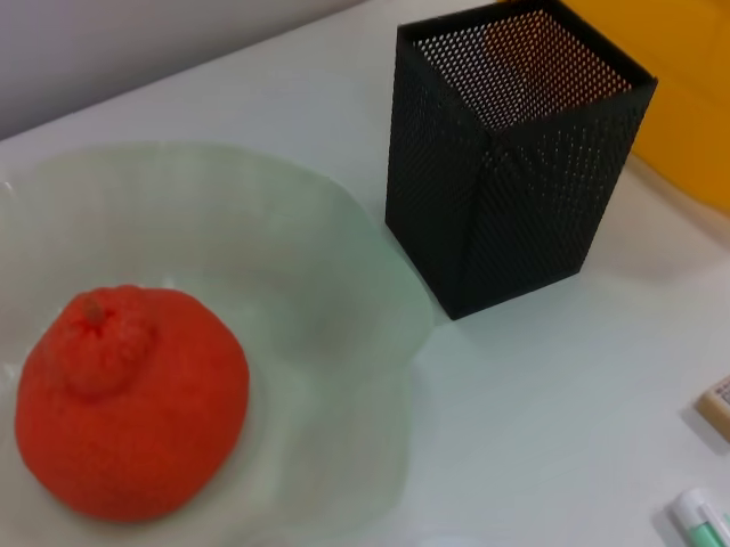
### What distance is the point at (102, 305) from the camera at? Use a full sentence.
Measured from the camera, the point at (102, 305) is 9.1 inches away.

### I'm trying to tell which is farther from the camera, the point at (721, 271) or the point at (447, 156). Use a full sentence.
Comparing the point at (447, 156) and the point at (721, 271), the more distant object is the point at (721, 271).

### Depth to the point at (637, 30), please. Use a full sentence.
Seen from the camera, the point at (637, 30) lies at a depth of 13.6 inches.

### Is the point at (590, 130) at a shallower depth than the point at (544, 316)?
yes

